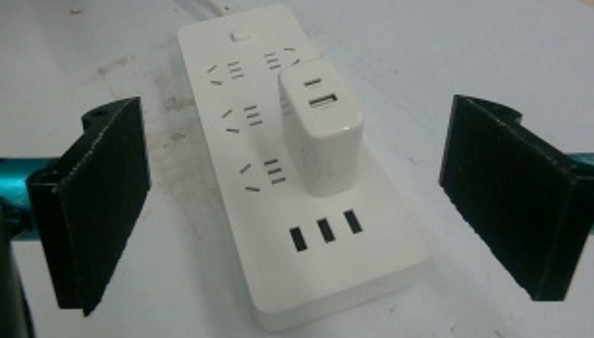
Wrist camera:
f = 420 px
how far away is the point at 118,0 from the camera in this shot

36.6 cm

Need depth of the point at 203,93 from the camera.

25.5 cm

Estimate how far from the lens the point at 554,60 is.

31.3 cm

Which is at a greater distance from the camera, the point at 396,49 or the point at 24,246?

the point at 396,49

